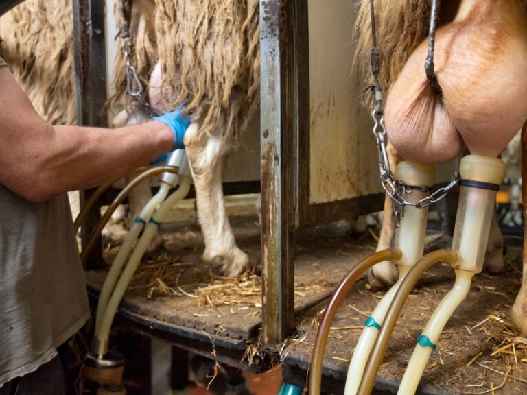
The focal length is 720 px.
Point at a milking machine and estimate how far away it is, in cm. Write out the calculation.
Pixel: (123, 274)
Opposite edges: (98, 392), (178, 149)
Size in the image = sqrt((178 - 98)^2 + (392 - 149)^2) = 256 px
Real size: about 52.2 cm
Distance = focal length * real size / size in the image = 720 * 52.2 / 256 = 146.8 cm
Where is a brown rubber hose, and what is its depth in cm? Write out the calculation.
Pixel: (119, 202)
Opposite edges: (80, 259), (158, 166)
Size in the image = sqrt((158 - 80)^2 + (259 - 166)^2) = 121 px
Real size: about 25.8 cm
Distance = focal length * real size / size in the image = 720 * 25.8 / 121 = 153.5 cm
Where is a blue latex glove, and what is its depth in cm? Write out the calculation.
Pixel: (176, 128)
Opposite edges: (164, 161), (180, 108)
Size in the image = sqrt((180 - 164)^2 + (161 - 108)^2) = 55 px
Real size: about 11.8 cm
Distance = focal length * real size / size in the image = 720 * 11.8 / 55 = 154.5 cm
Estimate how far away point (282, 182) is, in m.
1.235
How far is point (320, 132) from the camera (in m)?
1.436
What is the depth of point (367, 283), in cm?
145.3
